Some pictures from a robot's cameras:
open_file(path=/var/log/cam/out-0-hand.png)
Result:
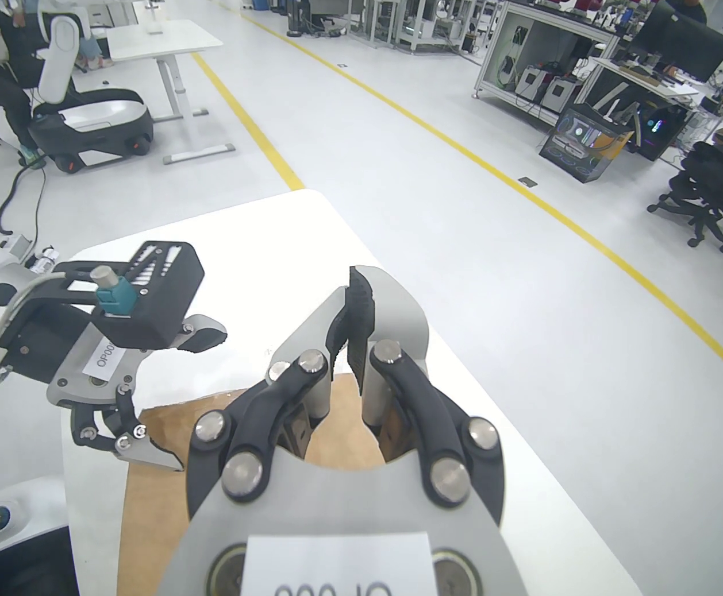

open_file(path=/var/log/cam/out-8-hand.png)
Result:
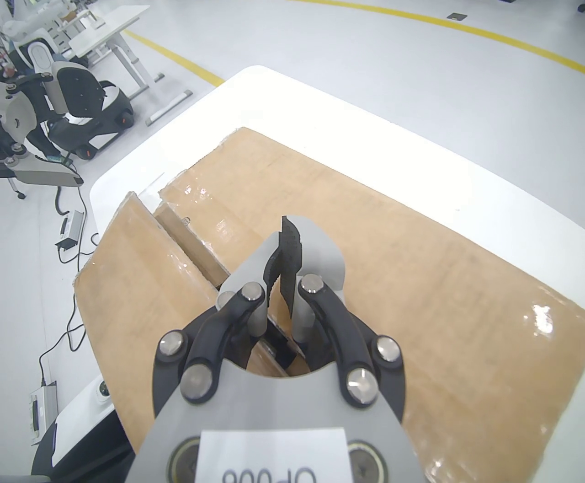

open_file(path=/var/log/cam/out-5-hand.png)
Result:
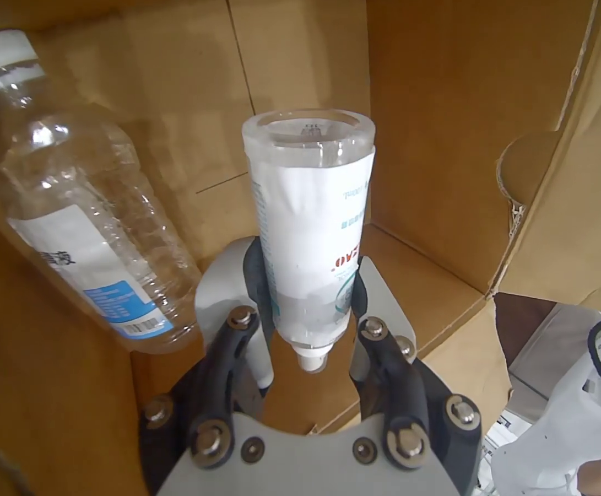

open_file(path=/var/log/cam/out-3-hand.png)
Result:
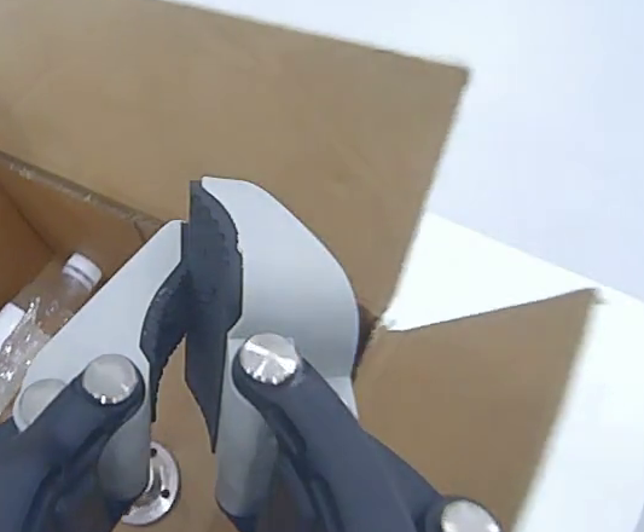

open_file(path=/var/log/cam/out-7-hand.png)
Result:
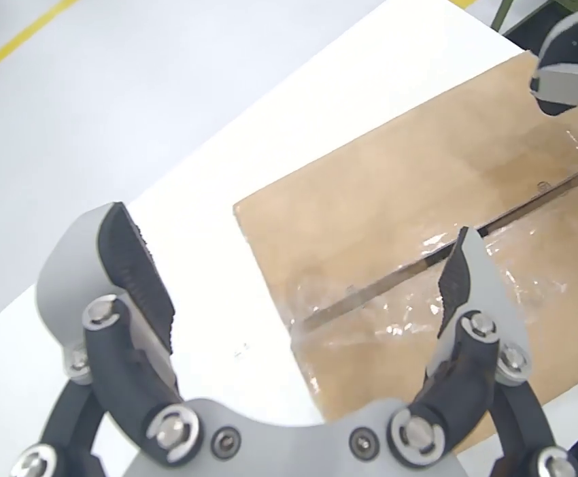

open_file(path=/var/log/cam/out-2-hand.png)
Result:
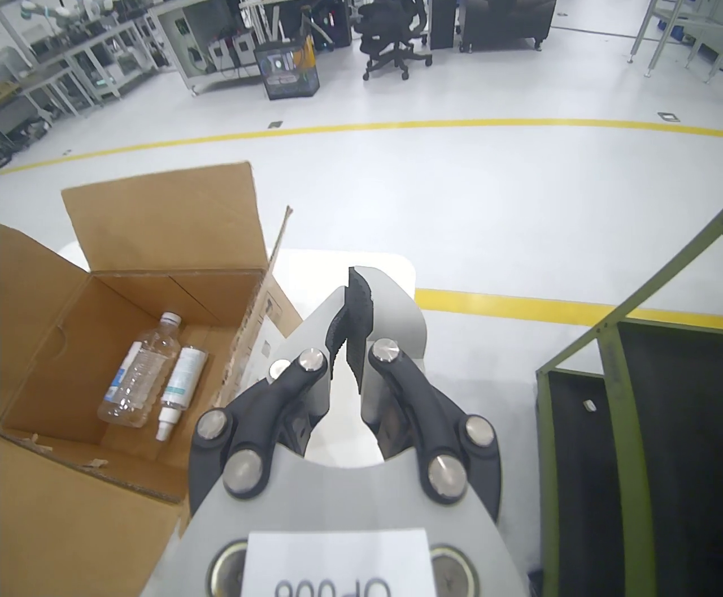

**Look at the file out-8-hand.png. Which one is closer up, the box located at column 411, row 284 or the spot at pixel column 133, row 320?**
The box located at column 411, row 284.

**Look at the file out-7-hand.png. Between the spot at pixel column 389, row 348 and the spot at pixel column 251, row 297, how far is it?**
About 0.23 m.

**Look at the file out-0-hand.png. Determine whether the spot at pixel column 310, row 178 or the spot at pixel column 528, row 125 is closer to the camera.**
The spot at pixel column 310, row 178.

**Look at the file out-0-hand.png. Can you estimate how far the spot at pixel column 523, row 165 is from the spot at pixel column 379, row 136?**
About 1.18 m.

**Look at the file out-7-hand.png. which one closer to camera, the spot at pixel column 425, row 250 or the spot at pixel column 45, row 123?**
The spot at pixel column 425, row 250.

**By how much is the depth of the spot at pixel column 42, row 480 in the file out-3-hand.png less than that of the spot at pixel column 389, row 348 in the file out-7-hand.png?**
0.17 m.

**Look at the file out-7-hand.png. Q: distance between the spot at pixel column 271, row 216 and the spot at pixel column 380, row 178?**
About 0.10 m.

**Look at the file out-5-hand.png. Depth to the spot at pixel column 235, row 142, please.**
About 0.20 m.

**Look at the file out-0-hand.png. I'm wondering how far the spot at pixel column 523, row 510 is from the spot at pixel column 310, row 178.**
About 1.83 m.

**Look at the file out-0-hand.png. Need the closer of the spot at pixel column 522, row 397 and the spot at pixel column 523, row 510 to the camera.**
The spot at pixel column 523, row 510.

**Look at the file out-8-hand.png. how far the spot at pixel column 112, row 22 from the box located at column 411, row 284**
About 2.45 m.

